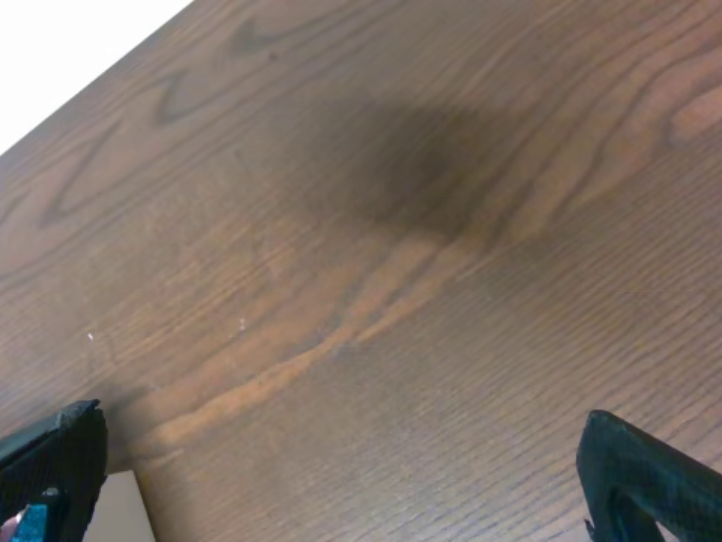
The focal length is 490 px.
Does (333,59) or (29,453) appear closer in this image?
(29,453)

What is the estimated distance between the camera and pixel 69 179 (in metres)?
0.42

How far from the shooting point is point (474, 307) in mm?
296

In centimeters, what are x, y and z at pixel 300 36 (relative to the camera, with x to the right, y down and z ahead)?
(-4.9, -18.9, 38.9)

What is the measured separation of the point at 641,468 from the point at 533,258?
226mm

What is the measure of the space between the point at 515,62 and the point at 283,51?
18.0 cm

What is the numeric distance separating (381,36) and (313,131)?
0.09 meters

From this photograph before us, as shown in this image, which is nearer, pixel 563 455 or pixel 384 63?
pixel 563 455

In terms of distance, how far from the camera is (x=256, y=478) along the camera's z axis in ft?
1.01

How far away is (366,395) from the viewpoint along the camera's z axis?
0.30 meters

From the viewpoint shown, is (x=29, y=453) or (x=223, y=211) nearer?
(x=29, y=453)

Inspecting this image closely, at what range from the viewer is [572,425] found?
26.6 cm

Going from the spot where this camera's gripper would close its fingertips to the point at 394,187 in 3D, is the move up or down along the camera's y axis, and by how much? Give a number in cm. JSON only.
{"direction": "up", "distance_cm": 9.1}

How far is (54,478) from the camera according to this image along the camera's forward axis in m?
0.08

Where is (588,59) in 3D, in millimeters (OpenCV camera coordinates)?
(144, -134, 315)

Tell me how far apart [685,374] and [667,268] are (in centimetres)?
5.6

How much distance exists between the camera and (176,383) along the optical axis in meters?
0.34

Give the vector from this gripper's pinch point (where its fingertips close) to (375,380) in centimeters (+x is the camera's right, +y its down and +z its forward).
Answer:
(1.3, 3.3, 20.8)

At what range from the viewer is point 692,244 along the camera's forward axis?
271mm

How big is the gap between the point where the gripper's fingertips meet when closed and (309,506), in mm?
229

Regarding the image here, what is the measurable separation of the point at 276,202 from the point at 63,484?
28.8 centimetres

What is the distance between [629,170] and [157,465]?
1.171ft

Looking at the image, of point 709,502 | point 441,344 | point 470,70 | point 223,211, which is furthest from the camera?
point 223,211

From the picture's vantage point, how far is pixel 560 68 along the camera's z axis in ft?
1.05

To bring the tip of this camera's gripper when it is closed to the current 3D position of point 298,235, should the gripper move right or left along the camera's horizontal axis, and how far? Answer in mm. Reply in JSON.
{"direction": "left", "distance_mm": 39}

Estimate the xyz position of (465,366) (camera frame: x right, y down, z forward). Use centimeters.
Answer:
(6.1, 5.6, 28.9)

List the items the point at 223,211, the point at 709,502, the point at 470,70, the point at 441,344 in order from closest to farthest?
1. the point at 709,502
2. the point at 441,344
3. the point at 470,70
4. the point at 223,211
